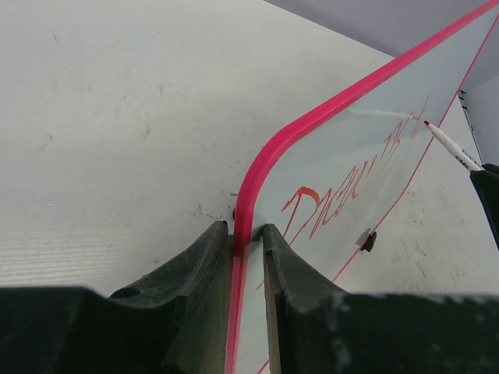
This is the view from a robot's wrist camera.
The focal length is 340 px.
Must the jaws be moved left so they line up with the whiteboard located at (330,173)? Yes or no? no
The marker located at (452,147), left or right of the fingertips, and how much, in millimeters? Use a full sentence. Laterally, the marker located at (452,147) lies away from the gripper tips by 186 mm right.
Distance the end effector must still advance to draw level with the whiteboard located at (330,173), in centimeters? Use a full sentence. Counting only the direction the gripper points, the whiteboard located at (330,173) is ahead of the jaw tips by 4.5 cm.
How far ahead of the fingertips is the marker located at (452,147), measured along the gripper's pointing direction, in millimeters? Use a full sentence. Counting only the direction the gripper points, the marker located at (452,147) is ahead of the jaw tips by 150 mm.
